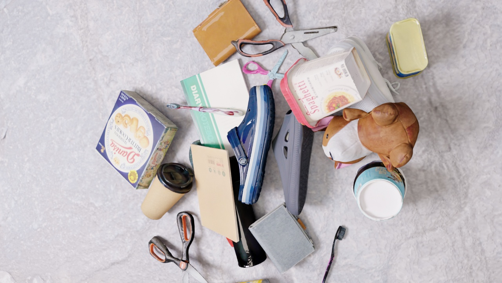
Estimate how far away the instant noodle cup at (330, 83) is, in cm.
64.7
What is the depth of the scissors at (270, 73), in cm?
80.0
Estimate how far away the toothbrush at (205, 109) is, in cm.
83.0
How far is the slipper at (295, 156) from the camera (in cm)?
75.7
